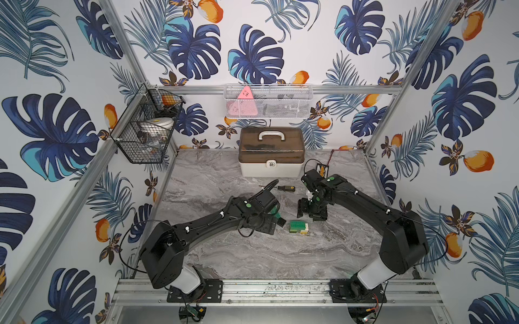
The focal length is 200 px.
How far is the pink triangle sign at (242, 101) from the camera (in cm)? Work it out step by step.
Edges: (242, 87), (242, 115)
True size ≈ 12.2 cm
Size in pixels = 115 − 87 = 28 px
Depth = focal length × true size ÷ size in pixels = 200 × 12.2 ÷ 28 = 87.1 cm
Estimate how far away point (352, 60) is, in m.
0.861
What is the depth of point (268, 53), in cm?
83.9
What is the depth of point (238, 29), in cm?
77.5
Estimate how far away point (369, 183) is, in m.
1.084
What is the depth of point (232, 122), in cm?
113.2
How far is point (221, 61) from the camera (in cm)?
86.9
